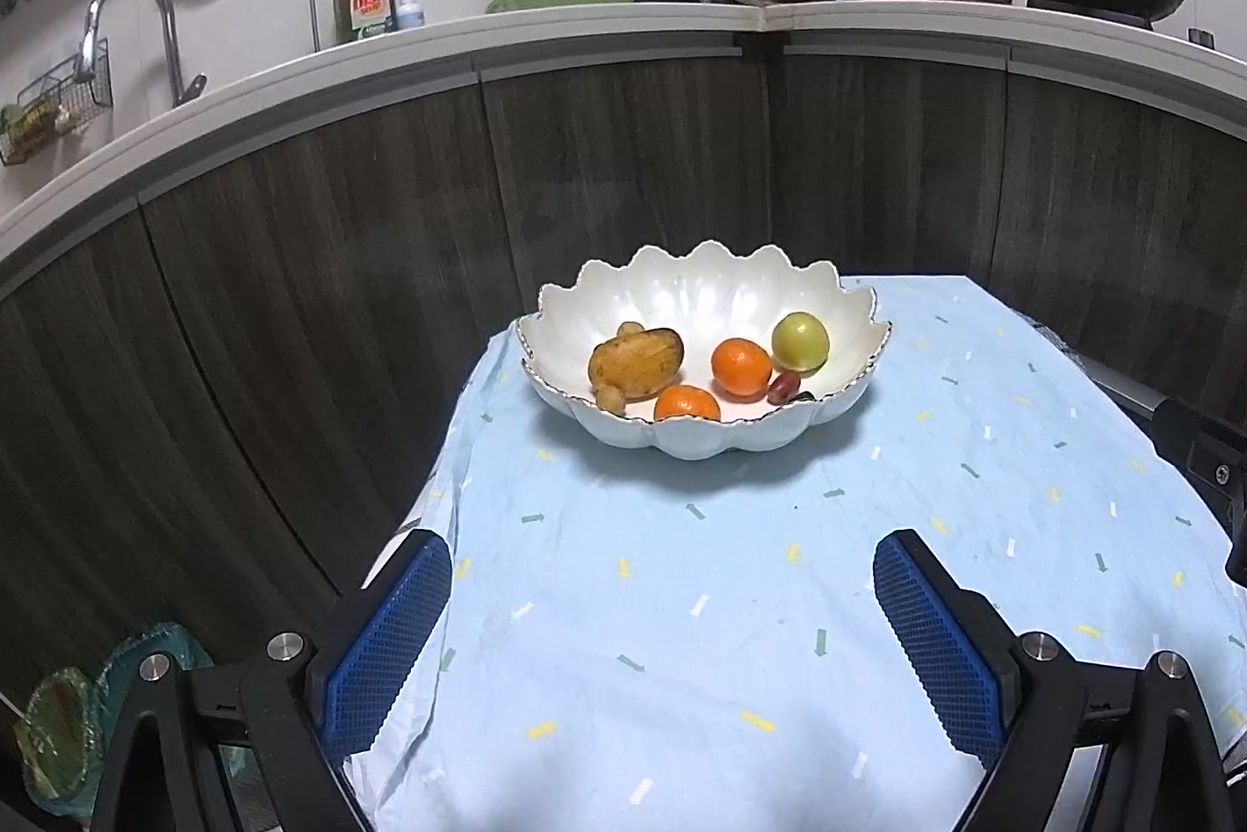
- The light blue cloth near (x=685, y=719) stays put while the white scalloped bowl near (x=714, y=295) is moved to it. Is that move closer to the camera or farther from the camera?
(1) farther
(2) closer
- 2
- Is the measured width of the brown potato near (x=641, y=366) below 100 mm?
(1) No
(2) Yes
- 2
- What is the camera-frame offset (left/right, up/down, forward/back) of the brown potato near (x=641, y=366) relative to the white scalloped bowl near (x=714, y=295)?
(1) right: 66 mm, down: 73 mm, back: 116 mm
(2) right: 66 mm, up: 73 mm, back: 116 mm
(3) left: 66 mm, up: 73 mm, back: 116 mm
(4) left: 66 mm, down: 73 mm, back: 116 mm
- 4
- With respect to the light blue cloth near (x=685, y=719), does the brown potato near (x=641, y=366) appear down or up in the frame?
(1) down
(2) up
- 2
